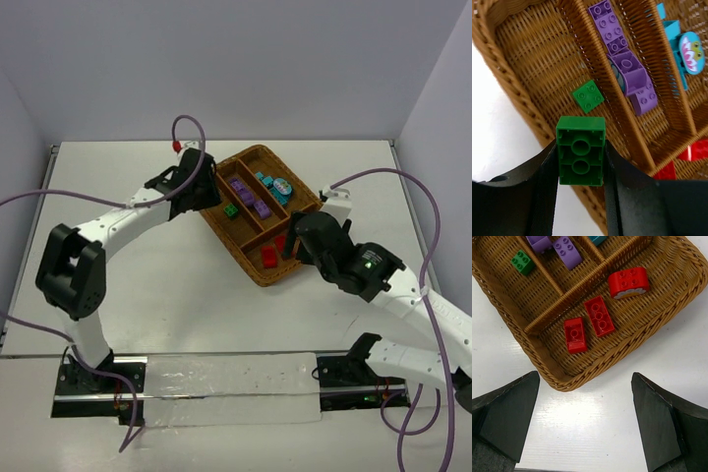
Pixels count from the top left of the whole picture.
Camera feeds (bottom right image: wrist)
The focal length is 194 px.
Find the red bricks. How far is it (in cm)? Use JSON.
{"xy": [599, 316], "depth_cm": 32.9}
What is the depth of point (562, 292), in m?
0.311
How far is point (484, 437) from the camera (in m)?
0.075
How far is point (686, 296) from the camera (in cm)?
26.9
